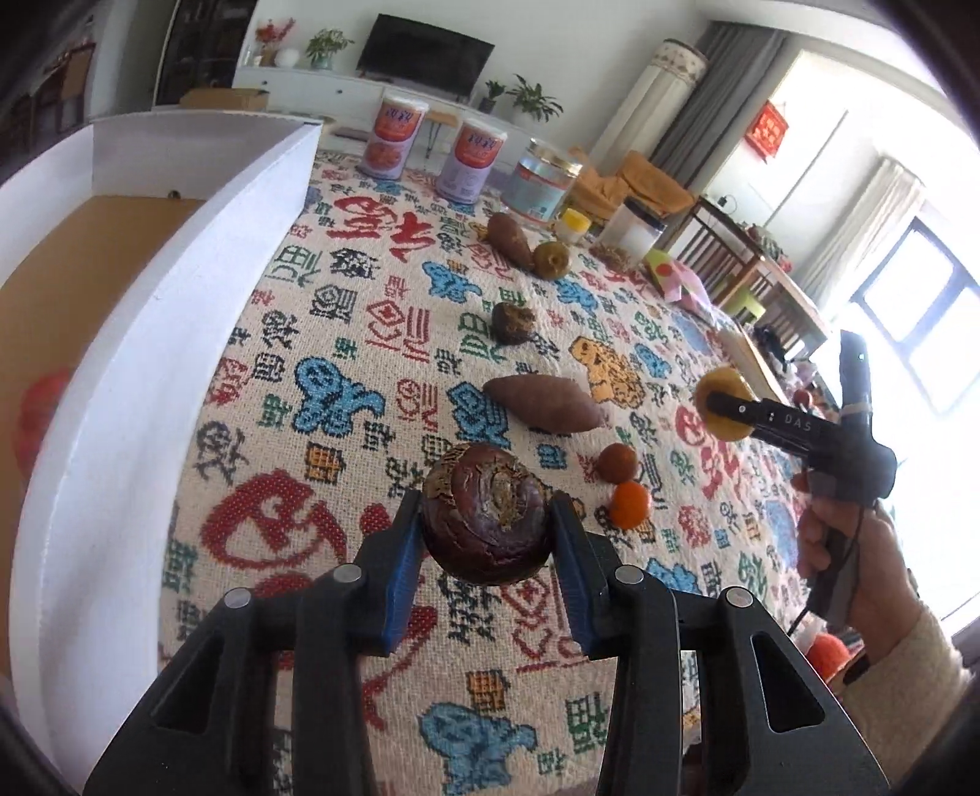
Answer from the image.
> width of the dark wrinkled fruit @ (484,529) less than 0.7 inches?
no
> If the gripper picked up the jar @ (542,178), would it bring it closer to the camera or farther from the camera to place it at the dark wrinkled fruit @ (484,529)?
closer
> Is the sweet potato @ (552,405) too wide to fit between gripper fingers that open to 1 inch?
yes
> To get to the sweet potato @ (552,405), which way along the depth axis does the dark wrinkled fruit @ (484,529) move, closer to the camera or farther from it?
farther
